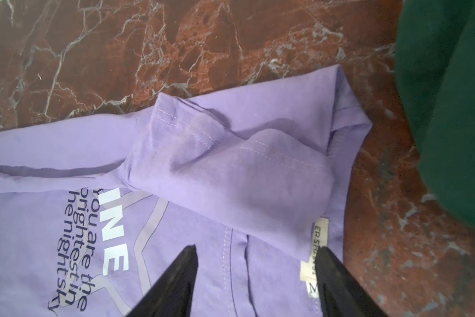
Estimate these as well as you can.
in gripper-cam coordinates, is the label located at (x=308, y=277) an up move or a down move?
down

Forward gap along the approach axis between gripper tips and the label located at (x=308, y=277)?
2.2cm

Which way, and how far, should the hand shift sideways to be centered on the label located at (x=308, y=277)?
right 4.0cm

